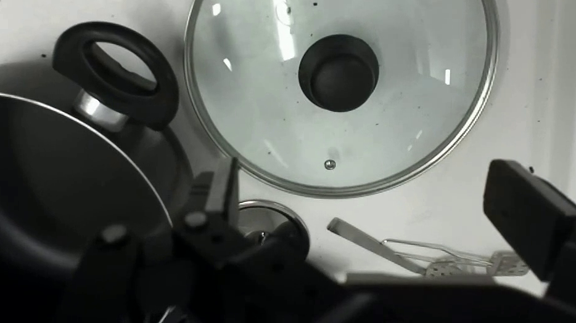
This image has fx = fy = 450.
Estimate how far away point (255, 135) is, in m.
0.41
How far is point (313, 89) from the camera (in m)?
0.34
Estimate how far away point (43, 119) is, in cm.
42.5
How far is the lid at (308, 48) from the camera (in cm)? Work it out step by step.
True size ≈ 25.0 cm
Endpoints: (186, 48), (496, 48)
Size in the image = 496 − 186 = 310 px
Distance = focal length × true size ÷ size in the image = 450 × 25.0 ÷ 310 = 36.3 cm
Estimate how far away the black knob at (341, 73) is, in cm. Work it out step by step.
True size ≈ 6.2 cm
Endpoints: (301, 60), (376, 85)
Size in the image = √((376 − 301)² + (85 − 60)²) = 79 px
Distance = focal length × true size ÷ size in the image = 450 × 6.2 ÷ 79 = 35.3 cm
